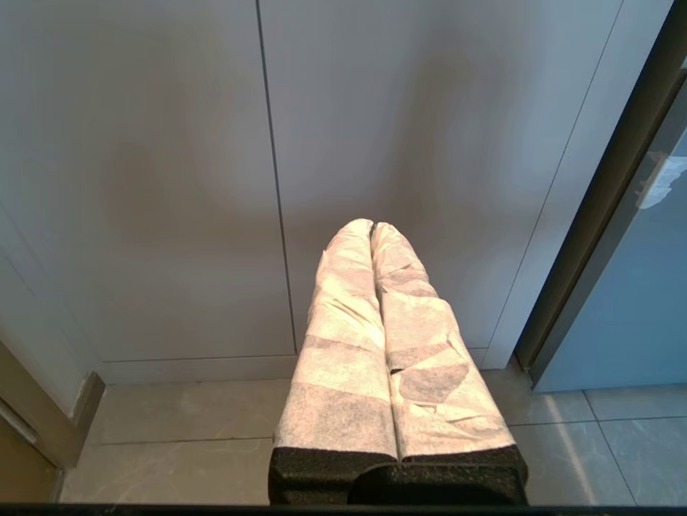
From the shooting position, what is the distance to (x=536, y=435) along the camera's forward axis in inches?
43.43

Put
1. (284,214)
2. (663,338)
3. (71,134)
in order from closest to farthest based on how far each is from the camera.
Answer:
(71,134) < (284,214) < (663,338)

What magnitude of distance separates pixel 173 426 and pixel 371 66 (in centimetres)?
90.1

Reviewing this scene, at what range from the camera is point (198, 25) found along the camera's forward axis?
58.4 centimetres

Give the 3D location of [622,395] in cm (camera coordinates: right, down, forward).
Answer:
(67.8, 33.6, 117.8)

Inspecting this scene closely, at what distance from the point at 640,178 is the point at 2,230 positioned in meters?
1.024

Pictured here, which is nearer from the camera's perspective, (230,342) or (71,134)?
(71,134)

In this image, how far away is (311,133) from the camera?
2.314ft

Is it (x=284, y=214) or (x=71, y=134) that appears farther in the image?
(x=284, y=214)

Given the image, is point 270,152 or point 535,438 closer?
point 270,152

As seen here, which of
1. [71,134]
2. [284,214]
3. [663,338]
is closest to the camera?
[71,134]

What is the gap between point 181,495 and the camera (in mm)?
988

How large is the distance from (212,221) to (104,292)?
28.6 cm

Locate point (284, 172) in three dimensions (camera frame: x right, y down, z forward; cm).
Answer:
(-9.6, -13.7, 75.0)

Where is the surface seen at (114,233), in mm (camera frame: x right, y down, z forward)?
(-395, -42, 802)

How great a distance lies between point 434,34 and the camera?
618mm

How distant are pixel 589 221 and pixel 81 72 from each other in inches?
33.59

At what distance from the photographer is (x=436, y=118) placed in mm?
706

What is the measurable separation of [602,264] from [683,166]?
208 mm

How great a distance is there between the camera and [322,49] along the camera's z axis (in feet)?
2.034

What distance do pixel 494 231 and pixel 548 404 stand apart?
1.745ft

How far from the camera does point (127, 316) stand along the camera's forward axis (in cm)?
96.0

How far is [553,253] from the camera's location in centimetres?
93.5
